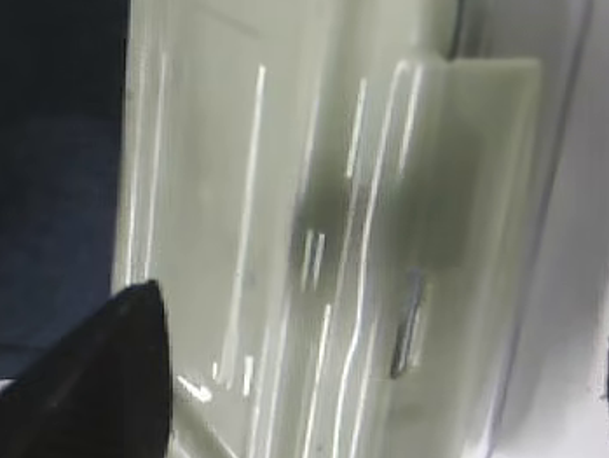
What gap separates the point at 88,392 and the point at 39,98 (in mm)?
157

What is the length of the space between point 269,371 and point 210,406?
2.9cm

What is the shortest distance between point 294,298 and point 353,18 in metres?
0.049

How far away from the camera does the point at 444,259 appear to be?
0.133 meters

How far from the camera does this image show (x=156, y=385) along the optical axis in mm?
117

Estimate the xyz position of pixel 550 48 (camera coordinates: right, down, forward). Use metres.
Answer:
(0.042, -0.031, 0.142)

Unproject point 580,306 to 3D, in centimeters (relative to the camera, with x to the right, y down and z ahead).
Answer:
(5.6, 1.6, 17.1)

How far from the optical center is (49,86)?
236 mm

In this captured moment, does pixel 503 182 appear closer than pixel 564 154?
Yes

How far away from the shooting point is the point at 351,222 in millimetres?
134

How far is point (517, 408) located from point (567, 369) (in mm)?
19

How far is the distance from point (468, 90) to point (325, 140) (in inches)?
0.95

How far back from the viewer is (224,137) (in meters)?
0.162

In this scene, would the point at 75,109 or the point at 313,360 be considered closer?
the point at 313,360

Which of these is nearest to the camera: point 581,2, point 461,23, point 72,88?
point 461,23

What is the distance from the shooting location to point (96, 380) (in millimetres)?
97

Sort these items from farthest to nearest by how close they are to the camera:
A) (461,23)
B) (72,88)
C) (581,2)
(72,88) > (581,2) > (461,23)

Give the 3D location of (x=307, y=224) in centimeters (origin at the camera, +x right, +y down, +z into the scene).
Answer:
(0.1, -0.1, 14.0)

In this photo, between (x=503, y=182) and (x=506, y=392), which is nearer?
(x=503, y=182)

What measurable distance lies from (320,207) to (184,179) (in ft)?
0.164

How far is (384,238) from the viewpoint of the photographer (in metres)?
0.131

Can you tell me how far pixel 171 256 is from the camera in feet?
0.614

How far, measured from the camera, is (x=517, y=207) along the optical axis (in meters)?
0.140
